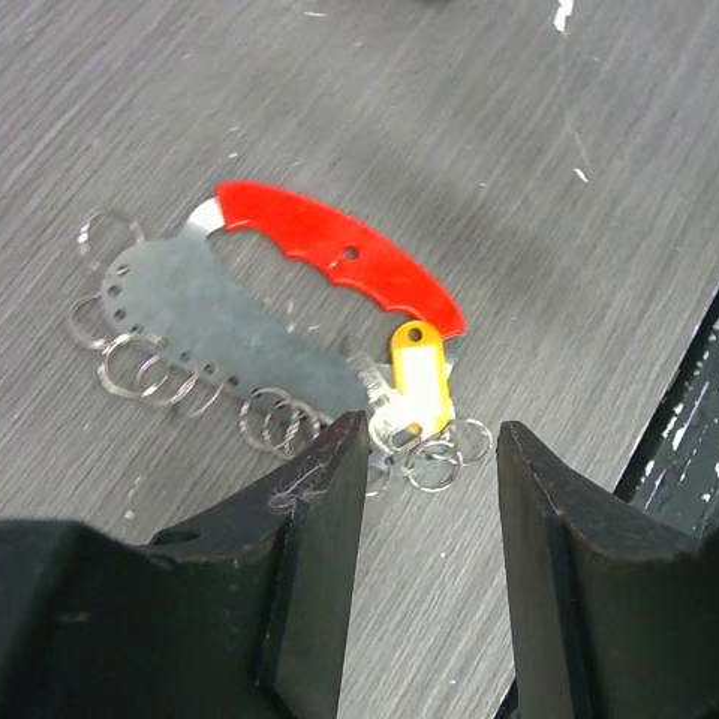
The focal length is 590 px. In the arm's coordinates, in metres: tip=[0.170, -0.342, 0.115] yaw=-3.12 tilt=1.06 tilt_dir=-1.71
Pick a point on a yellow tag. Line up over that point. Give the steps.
Yellow tag: pixel (417, 348)
Going straight down, the gripper lands at: (364, 437)
Offset right in the image ≈ 0.020 m
Offset up in the image ≈ 0.038 m
Image right, in the arm's axes = (cos(yaw), sin(yaw)) = (cos(-3.12), sin(-3.12)) = (-1.000, -0.022)
Image up, in the arm's axes = (-sin(yaw), cos(yaw)) = (0.022, -1.000)
Move = offset right × image right + offset up × image up = 0.020 × (-1.000, -0.022) + 0.038 × (0.022, -1.000) = (-0.019, -0.038) m
Target = tip + move = (0.170, -0.342) + (-0.019, -0.038) = (0.151, -0.380) m
Length of the move = √((-0.019)² + (-0.038)²) = 0.042 m
Already lined up (within 0.02 m)? 0.042 ≥ 0.02, so no
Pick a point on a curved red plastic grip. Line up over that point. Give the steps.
Curved red plastic grip: pixel (313, 232)
Going straight down, the gripper lands at: (364, 437)
Offset right in the image ≈ -0.026 m
Offset up in the image ≈ 0.085 m
Image right, in the arm's axes = (cos(yaw), sin(yaw)) = (cos(-3.12), sin(-3.12)) = (-1.000, -0.022)
Image up, in the arm's axes = (-sin(yaw), cos(yaw)) = (0.022, -1.000)
Move = offset right × image right + offset up × image up = -0.026 × (-1.000, -0.022) + 0.085 × (0.022, -1.000) = (0.028, -0.084) m
Target = tip + move = (0.170, -0.342) + (0.028, -0.084) = (0.198, -0.426) m
Length of the move = √(0.028² + (-0.084)²) = 0.089 m
Already lined up (within 0.02 m)? 0.089 ≥ 0.02, so no
